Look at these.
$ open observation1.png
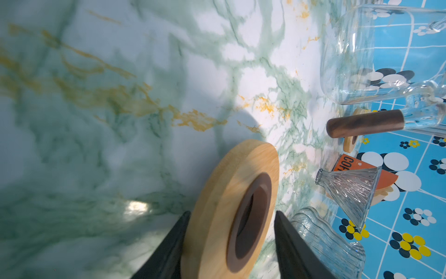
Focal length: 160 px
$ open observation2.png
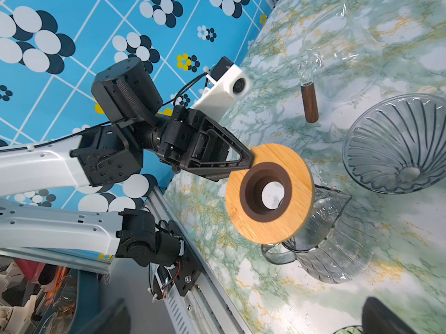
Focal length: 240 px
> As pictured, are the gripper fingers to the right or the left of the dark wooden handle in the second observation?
left
